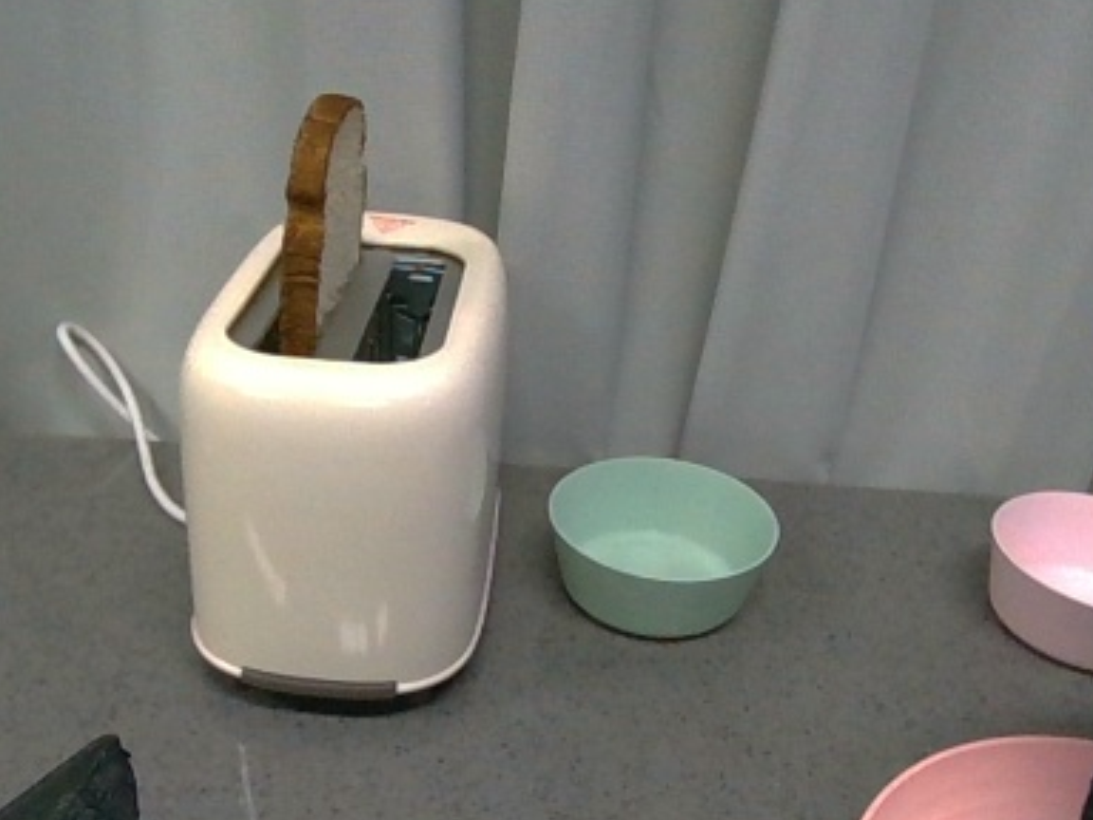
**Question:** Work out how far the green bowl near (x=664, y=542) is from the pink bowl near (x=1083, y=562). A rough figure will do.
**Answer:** 24 cm

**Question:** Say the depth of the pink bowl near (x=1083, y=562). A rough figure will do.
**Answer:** 64 cm

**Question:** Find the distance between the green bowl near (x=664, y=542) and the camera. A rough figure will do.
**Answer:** 64 cm

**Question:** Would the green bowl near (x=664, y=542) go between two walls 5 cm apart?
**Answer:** no

